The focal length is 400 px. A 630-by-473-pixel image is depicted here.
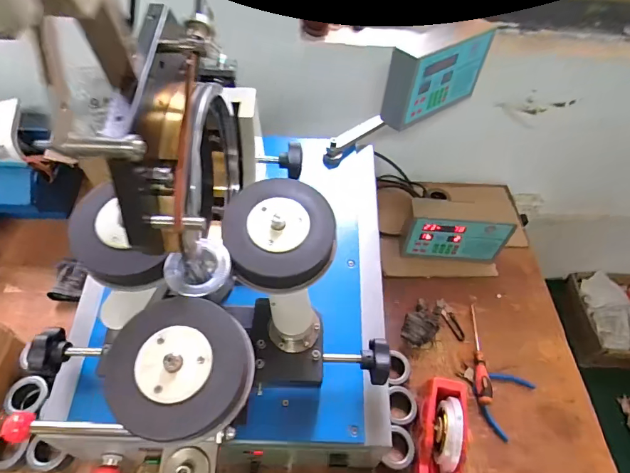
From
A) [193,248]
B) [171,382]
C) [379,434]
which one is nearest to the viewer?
[171,382]

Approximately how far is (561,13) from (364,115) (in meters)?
0.456

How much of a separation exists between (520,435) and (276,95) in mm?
838

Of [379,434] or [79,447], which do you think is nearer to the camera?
[379,434]

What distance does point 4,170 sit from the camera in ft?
2.767

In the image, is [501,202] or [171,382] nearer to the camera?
[171,382]

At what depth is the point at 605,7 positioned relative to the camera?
797mm

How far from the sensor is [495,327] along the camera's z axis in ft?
2.822

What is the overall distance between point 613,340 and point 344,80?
4.099 feet

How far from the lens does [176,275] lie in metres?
0.426

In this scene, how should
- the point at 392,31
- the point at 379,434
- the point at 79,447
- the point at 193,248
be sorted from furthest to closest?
1. the point at 392,31
2. the point at 79,447
3. the point at 379,434
4. the point at 193,248

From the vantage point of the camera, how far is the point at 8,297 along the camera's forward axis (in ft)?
2.844

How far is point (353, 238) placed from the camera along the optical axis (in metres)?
0.705

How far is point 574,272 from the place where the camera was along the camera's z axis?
1.508 metres

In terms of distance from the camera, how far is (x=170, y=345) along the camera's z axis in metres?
0.388

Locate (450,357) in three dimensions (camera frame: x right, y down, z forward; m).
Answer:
(0.279, 0.249, 0.817)

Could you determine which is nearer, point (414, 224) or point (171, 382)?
point (171, 382)

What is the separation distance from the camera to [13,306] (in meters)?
0.857

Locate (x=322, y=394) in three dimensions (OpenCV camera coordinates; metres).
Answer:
(0.011, 0.232, 0.584)

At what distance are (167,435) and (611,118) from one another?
1.288 metres

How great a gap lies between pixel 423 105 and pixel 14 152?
857 mm

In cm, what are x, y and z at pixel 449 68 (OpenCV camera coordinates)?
(25.1, -31.4, 73.8)

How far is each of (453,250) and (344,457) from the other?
51.9cm
